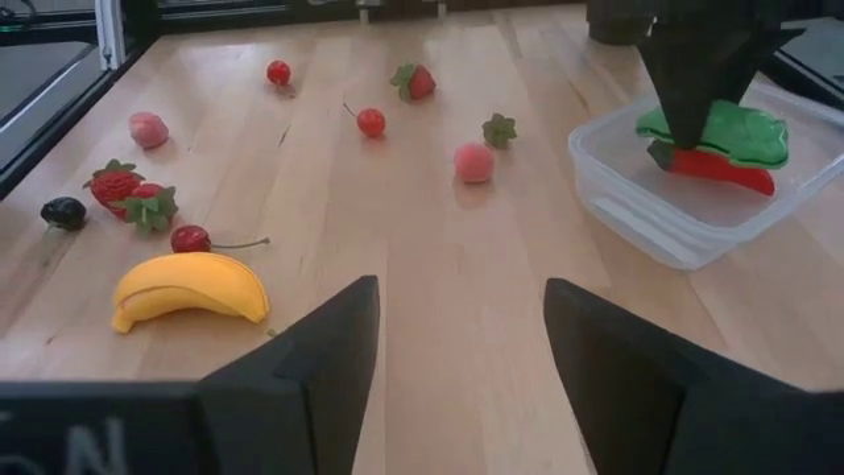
Lining my fingers up with the banana takes a sideways move of 0.153 m left.
Distance from the fingertips to the red pepper: 0.287 m.
The banana lies ahead of the gripper tips, along the gripper axis, by 0.125 m.
